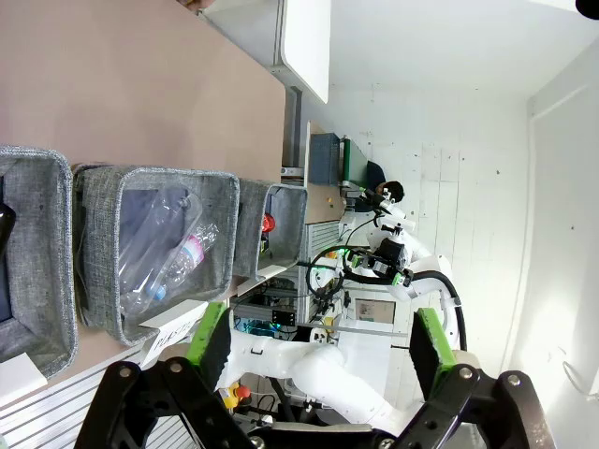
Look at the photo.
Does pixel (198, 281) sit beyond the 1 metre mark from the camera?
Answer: no
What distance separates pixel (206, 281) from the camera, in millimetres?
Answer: ~623 millimetres
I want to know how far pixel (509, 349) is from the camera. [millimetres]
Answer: ~2962 millimetres
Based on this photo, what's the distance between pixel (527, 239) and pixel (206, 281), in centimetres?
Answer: ~331.7 centimetres
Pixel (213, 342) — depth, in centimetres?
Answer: ~11.7 centimetres
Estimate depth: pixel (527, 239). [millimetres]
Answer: ~2862 millimetres
